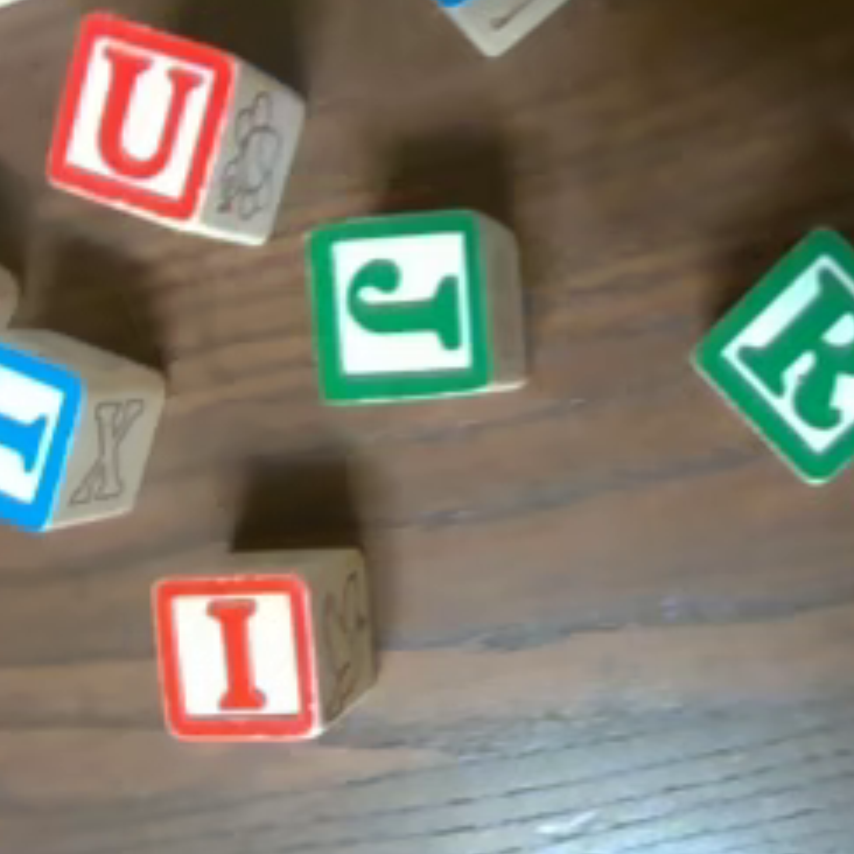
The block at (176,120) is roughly 4 centimetres across.
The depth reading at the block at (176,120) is 19 centimetres.
